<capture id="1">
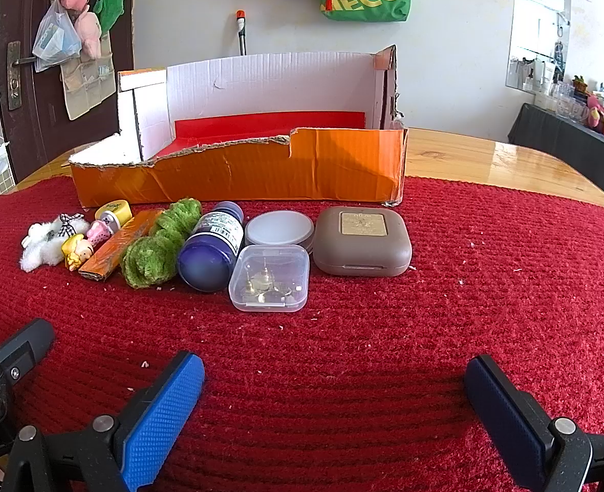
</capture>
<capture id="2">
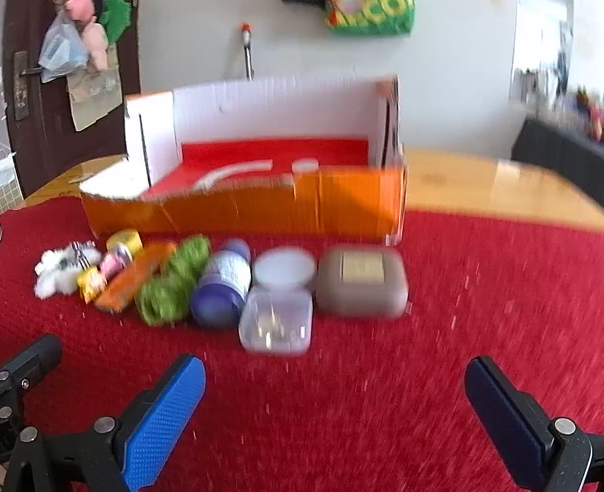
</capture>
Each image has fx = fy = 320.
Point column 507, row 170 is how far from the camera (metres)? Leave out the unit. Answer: 0.418
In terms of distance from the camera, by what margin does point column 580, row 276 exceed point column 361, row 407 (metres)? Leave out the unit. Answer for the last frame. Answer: 0.062
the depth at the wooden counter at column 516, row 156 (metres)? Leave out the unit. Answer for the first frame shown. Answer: 0.379
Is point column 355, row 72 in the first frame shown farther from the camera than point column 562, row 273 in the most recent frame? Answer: yep
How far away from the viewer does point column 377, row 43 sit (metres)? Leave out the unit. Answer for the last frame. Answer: 1.058
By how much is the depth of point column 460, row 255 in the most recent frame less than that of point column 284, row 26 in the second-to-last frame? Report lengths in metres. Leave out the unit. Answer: 0.872
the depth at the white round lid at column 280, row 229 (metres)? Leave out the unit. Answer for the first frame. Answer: 0.169
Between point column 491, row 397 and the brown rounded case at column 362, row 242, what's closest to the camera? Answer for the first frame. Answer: point column 491, row 397
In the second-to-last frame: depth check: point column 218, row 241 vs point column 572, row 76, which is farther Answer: point column 572, row 76
